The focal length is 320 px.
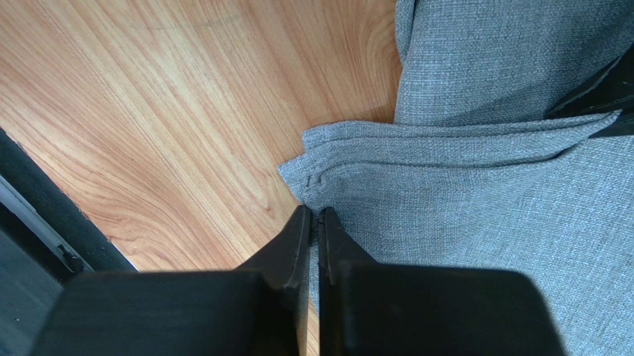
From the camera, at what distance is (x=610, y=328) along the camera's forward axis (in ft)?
0.544

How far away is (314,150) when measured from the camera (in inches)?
5.49

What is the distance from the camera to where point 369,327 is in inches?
1.20

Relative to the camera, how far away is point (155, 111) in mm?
137

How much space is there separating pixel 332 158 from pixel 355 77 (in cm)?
3.5

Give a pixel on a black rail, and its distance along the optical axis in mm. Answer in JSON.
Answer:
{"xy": [45, 214], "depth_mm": 161}

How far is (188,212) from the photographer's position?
15.4 cm

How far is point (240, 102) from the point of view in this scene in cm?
13.5

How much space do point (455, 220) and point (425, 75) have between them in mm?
67

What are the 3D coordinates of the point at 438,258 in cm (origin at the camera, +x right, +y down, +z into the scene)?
(6.1, 4.0, 15.6)

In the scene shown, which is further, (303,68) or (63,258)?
(63,258)

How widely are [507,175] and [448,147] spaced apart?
1.13 inches

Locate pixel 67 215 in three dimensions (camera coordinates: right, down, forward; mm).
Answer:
(-124, 19, 160)

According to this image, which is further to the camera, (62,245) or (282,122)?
(62,245)

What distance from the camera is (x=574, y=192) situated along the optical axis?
0.461 ft

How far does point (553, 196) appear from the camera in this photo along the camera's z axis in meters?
0.143

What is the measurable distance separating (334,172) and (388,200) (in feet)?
0.089

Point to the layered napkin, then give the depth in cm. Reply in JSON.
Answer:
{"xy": [484, 200], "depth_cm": 14.0}

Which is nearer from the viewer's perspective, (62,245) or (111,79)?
(111,79)
